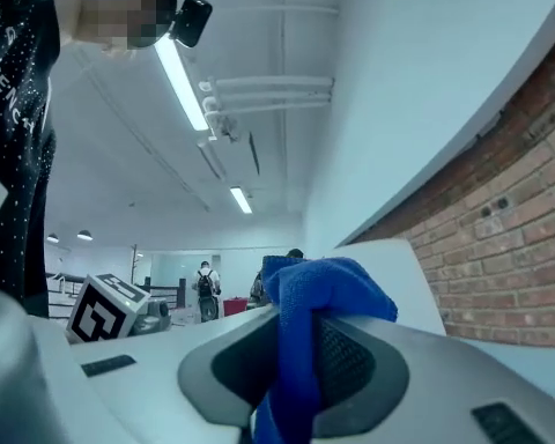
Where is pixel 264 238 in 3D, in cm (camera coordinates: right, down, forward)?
(-39.1, 48.8, 509.8)

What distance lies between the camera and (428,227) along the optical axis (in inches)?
25.71

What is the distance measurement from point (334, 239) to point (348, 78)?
1566mm

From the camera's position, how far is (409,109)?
534mm

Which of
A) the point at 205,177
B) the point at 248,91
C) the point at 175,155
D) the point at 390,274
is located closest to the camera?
the point at 390,274

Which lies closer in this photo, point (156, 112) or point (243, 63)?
point (243, 63)

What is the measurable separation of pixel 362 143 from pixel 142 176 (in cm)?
464.8

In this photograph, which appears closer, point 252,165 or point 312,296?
point 312,296

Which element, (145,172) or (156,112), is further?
(145,172)

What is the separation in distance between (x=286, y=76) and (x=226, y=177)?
1952 millimetres

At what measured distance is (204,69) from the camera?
1.656 metres

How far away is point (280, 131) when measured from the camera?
2.604 m

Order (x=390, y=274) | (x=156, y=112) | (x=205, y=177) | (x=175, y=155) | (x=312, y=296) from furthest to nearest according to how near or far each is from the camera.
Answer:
(x=205, y=177)
(x=175, y=155)
(x=156, y=112)
(x=390, y=274)
(x=312, y=296)

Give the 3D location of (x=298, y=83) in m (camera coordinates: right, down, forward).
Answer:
(0.183, -1.348, 1.438)

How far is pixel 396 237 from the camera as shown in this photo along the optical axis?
0.931 meters

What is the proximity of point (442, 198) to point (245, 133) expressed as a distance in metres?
2.318

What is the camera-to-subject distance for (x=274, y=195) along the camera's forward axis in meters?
4.540

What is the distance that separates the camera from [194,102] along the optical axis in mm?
1654

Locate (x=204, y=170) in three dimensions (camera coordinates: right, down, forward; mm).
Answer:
(-1636, -1133, 3697)

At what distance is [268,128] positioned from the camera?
255.4 centimetres

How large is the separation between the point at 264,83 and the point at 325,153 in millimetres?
1045

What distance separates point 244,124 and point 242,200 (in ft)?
6.109

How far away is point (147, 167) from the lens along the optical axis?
3.367 meters
